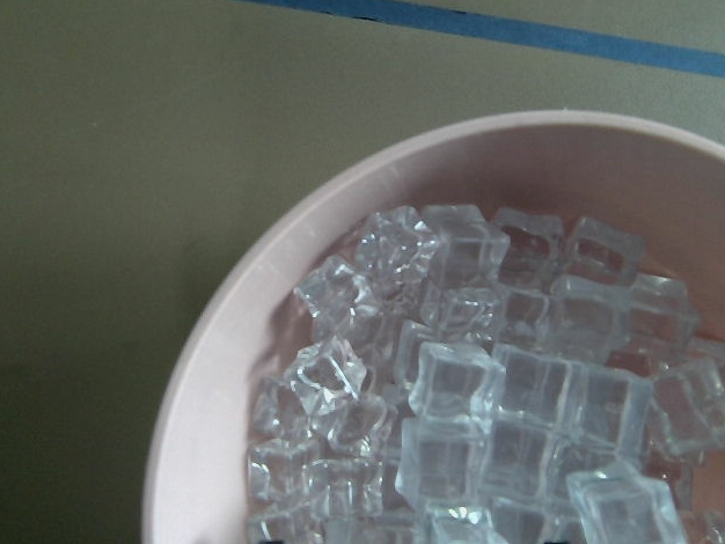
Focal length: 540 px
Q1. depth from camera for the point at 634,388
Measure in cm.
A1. I'd estimate 17 centimetres.

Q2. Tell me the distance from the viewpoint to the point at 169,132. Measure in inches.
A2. 9 inches, roughly.

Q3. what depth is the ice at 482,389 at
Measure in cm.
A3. That's 17 centimetres.

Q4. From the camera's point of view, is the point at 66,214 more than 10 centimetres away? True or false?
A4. True.

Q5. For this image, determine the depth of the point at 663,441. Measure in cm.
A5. Maybe 17 centimetres.

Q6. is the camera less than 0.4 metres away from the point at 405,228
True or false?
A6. True.

